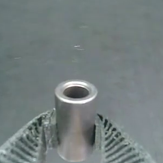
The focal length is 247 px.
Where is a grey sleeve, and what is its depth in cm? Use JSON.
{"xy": [75, 116], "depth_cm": 11.1}
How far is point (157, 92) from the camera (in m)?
0.250
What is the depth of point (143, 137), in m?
0.248
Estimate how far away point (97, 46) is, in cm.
23.9
